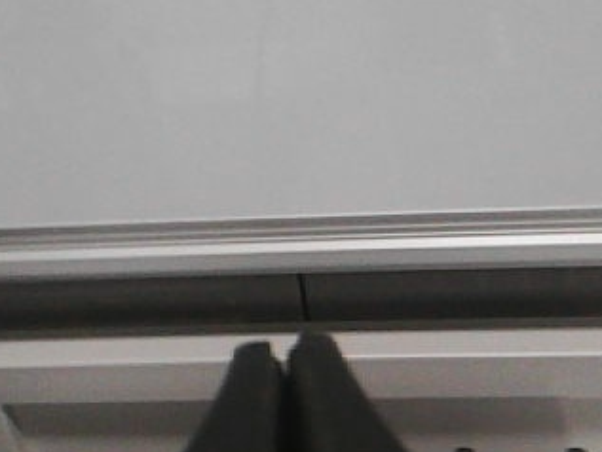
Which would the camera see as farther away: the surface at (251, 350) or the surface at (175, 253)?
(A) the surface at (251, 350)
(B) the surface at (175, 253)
B
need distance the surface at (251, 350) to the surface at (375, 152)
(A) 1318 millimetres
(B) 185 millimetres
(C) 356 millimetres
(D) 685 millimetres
B
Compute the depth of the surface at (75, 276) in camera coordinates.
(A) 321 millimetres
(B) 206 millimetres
A
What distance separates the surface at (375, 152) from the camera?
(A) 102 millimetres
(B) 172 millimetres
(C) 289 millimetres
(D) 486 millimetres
C
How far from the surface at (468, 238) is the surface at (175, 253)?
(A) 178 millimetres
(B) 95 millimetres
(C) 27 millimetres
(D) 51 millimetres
B
